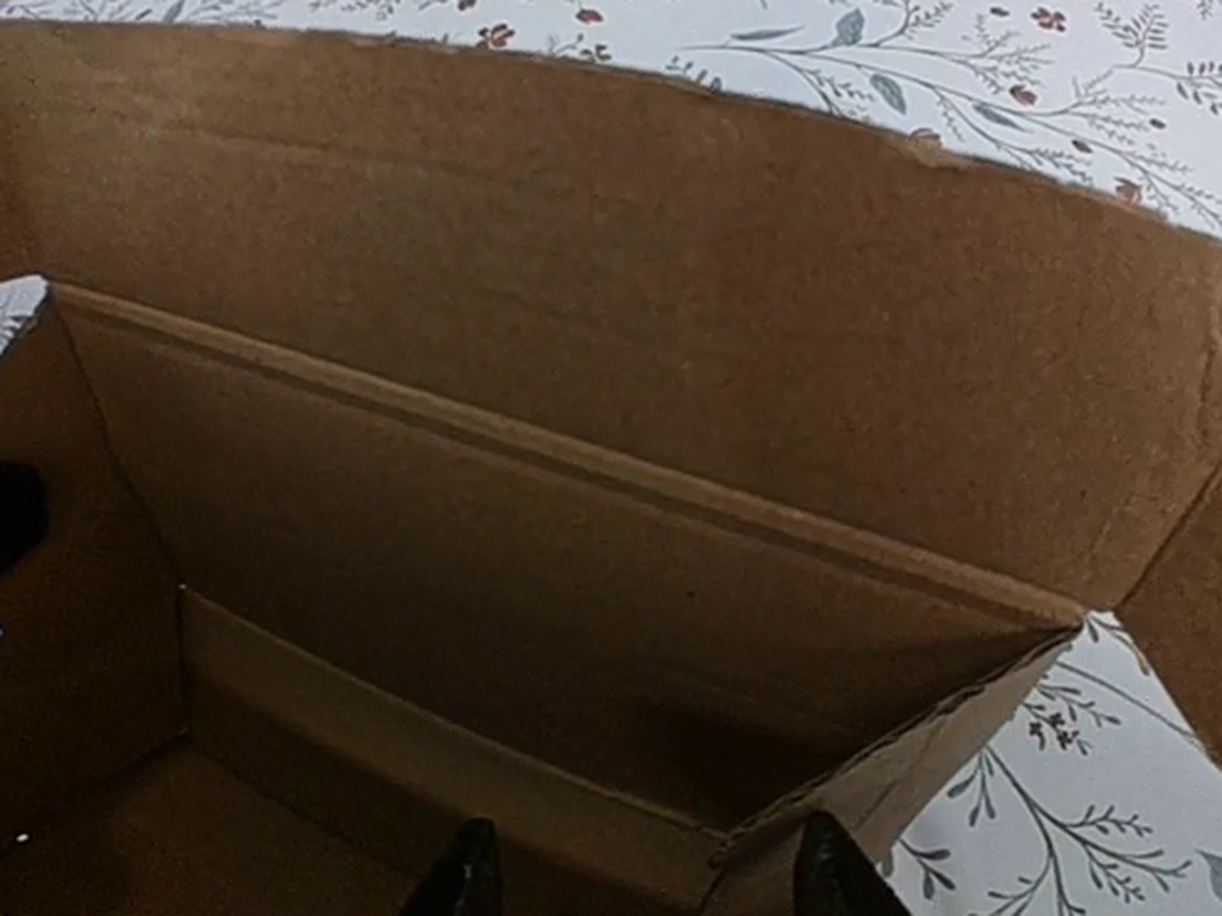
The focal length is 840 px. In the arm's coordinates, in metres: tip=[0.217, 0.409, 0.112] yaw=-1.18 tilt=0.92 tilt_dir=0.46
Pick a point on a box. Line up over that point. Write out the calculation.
Box: pixel (613, 462)
Where the gripper would land: (672, 845)
Error right in the image ≈ -0.002 m
Error up in the image ≈ 0.046 m
Image right, in the arm's axes = (cos(yaw), sin(yaw)) = (cos(-1.18), sin(-1.18)) = (0.381, -0.925)
Image up, in the arm's axes = (-sin(yaw), cos(yaw)) = (0.925, 0.381)
Move = error right × image right + error up × image up = -0.002 × (0.381, -0.925) + 0.046 × (0.925, 0.381) = (0.042, 0.019) m
Goal = tip + move = (0.217, 0.409) + (0.042, 0.019) = (0.259, 0.428) m
Length of the move = √(0.042² + 0.019²) = 0.046 m
Already lined up (within 0.02 m)? 0.046 ≥ 0.02, so no
